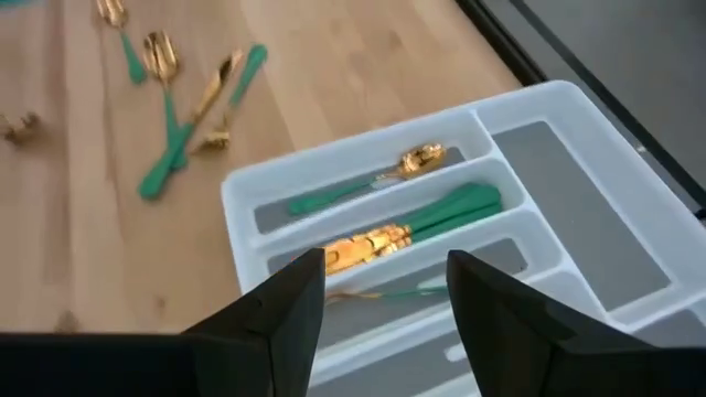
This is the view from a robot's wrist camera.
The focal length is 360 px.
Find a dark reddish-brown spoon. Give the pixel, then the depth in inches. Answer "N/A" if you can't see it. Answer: N/A
Can the camera see the spoon right now? (Y/N) Answer: Y
